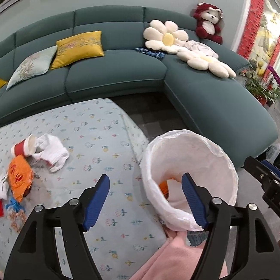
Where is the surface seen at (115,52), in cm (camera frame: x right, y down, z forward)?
(-20.3, -68.9, 87.7)

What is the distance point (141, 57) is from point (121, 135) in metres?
0.770

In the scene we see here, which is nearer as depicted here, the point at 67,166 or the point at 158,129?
the point at 67,166

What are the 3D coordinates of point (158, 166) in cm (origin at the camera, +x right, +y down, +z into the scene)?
(5.9, 8.3, 40.3)

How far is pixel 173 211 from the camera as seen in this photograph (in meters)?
0.214

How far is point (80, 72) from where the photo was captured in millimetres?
703

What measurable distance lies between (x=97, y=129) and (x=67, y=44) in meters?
0.938

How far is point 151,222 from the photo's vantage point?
23.1 centimetres

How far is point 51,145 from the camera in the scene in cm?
28.6

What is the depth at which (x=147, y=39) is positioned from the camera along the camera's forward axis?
1022 mm

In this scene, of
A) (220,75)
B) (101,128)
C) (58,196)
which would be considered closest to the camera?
(58,196)

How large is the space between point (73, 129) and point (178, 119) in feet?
2.882

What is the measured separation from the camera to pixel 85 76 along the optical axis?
70.1cm

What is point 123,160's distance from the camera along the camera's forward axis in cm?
31.6

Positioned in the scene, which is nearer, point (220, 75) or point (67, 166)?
point (67, 166)

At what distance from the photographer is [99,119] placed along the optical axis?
0.391 metres

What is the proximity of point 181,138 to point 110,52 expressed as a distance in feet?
3.179
